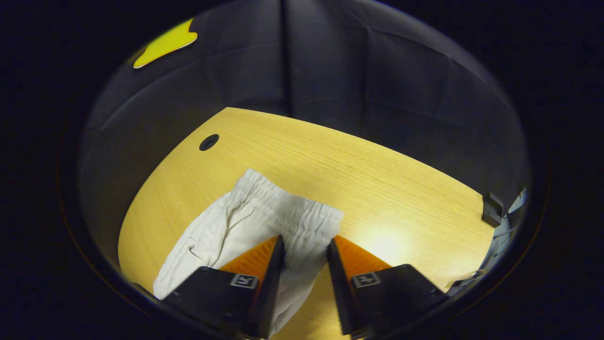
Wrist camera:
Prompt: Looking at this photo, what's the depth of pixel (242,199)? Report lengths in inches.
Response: about 7.2 inches

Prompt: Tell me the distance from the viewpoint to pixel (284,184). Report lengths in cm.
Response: about 20.2 centimetres

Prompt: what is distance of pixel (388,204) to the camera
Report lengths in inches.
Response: about 6.4 inches

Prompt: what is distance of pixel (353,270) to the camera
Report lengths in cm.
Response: about 7.3 centimetres

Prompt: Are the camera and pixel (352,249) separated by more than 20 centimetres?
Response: nope

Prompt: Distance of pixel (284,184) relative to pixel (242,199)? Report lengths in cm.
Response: about 6.1 centimetres

